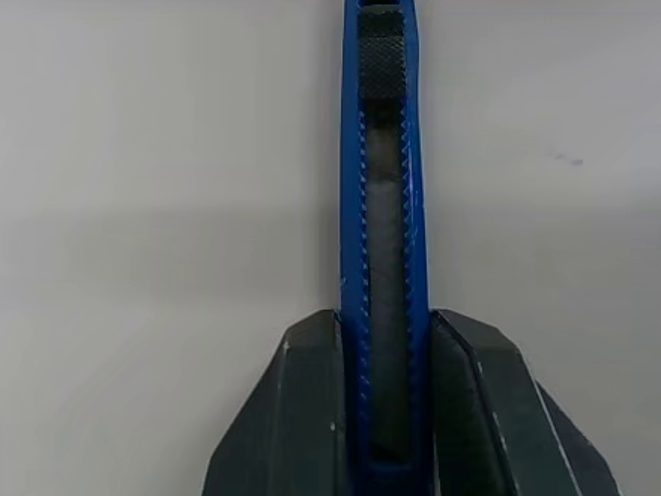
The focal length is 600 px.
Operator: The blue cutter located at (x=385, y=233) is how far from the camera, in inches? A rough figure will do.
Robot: 4 inches
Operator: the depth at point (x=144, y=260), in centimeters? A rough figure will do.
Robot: 11 centimeters
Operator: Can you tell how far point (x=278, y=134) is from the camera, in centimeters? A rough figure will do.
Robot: 12 centimeters
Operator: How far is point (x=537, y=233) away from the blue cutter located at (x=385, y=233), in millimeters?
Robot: 28 millimeters
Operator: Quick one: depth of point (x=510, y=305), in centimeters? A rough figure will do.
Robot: 10 centimeters
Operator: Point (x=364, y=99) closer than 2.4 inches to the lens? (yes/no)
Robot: No
